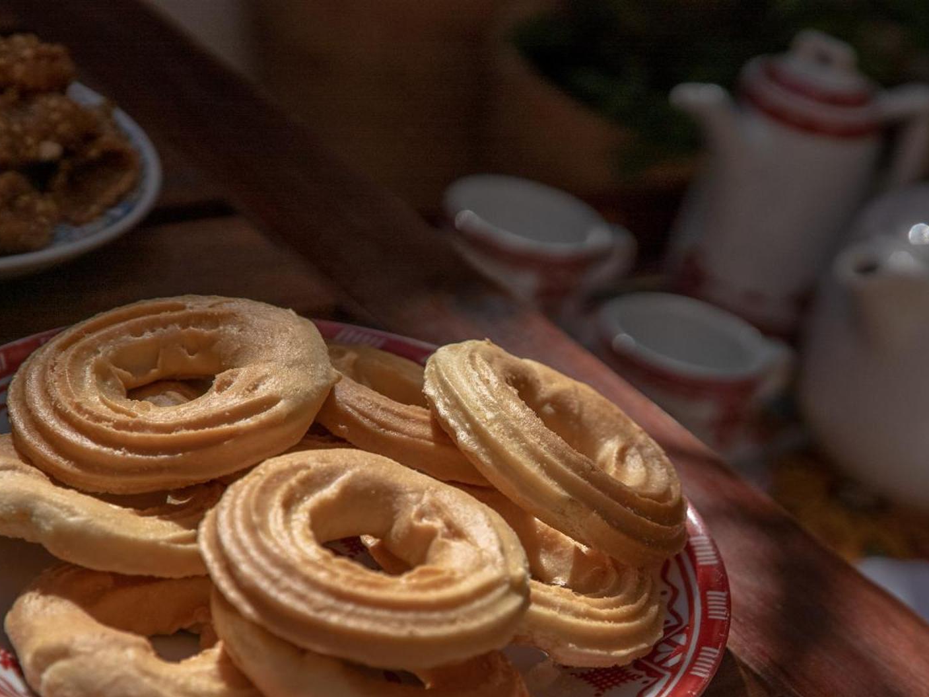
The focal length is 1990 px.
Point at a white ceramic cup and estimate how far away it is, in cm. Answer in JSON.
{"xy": [536, 240], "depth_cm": 96.7}
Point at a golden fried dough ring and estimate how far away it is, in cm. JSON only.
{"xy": [351, 593], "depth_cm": 46.5}
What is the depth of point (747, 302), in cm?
102.9
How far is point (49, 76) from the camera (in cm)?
62.4
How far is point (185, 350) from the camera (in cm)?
53.3
